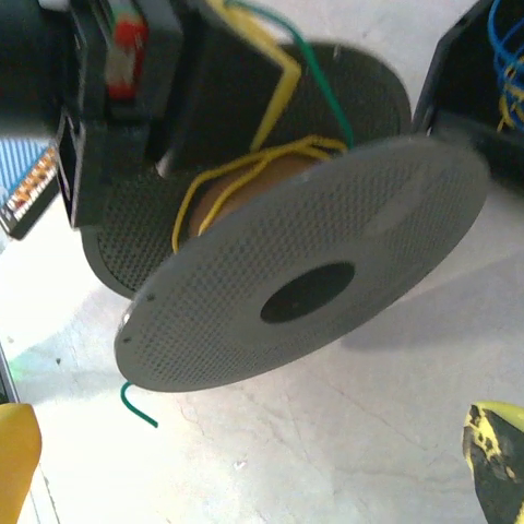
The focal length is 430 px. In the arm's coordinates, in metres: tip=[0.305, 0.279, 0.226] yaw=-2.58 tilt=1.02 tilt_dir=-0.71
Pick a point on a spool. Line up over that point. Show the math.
Spool: pixel (228, 197)
Going straight down, the gripper lands at: (400, 467)
Gap right in the image: about -0.037 m
Gap up in the image: about 0.112 m
Image right, in the arm's axes = (cos(yaw), sin(yaw)) = (cos(-2.58), sin(-2.58)) = (-0.846, -0.533)
Image up, in the arm's axes = (-sin(yaw), cos(yaw)) = (0.533, -0.846)
Move = gap right * image right + gap up * image up = -0.037 * (-0.846, -0.533) + 0.112 * (0.533, -0.846) = (0.091, -0.075) m
New position = tip + move = (0.305, 0.279) + (0.091, -0.075) = (0.396, 0.204) m
Length of the move = sqrt(0.091^2 + (-0.075)^2) = 0.118 m
Lined up before the move (within 0.02 m)? 0.118 >= 0.02, so no
